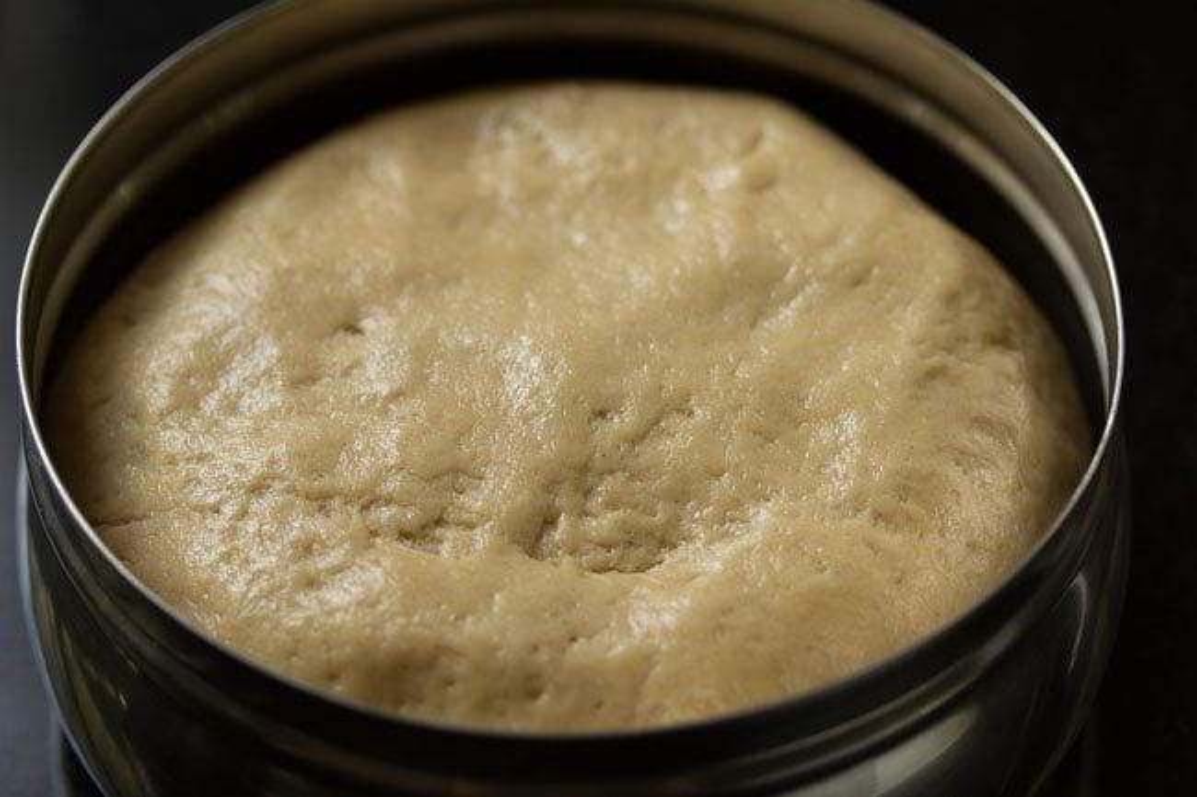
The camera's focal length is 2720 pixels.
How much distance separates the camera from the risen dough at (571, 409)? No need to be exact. approx. 17 in
